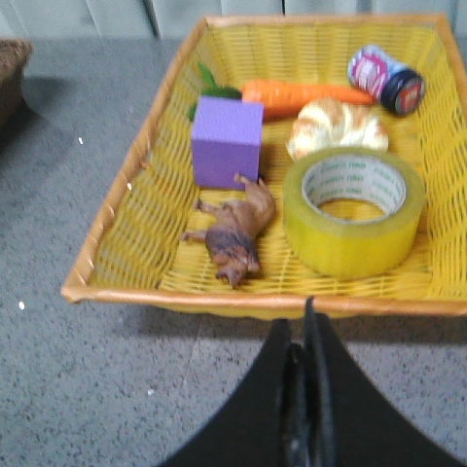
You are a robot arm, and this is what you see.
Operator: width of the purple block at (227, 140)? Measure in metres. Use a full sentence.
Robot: The span of the purple block at (227, 140) from edge to edge is 0.059 m.
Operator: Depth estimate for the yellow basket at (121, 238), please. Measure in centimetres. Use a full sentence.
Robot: The yellow basket at (121, 238) appears at a camera distance of 35.9 cm.
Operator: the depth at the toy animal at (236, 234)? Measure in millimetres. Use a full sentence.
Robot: The range from the camera to the toy animal at (236, 234) is 370 mm.
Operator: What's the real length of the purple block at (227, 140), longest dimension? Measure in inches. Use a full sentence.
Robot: The longest measurement of the purple block at (227, 140) is around 3.3 in.
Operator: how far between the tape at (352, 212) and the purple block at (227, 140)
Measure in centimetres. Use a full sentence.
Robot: The vector from the tape at (352, 212) to the purple block at (227, 140) has a length of 12.7 cm.
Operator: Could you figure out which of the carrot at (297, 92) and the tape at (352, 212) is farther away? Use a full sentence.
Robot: Of the carrot at (297, 92) and the tape at (352, 212), the camera is farther from the carrot.
